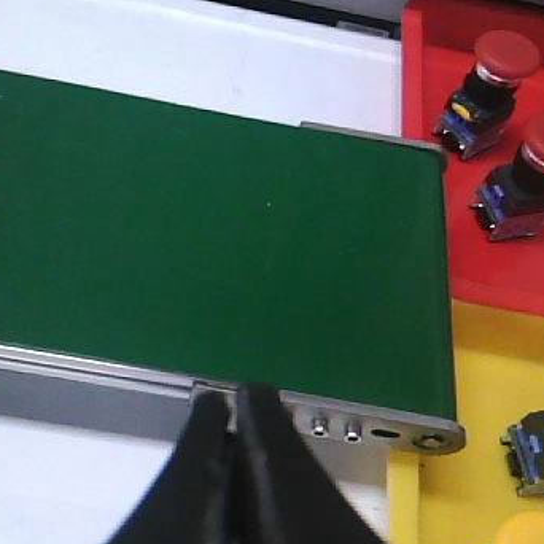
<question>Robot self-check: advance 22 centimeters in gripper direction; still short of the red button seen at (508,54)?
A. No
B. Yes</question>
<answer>B. Yes</answer>
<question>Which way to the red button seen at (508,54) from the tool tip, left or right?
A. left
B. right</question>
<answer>B. right</answer>
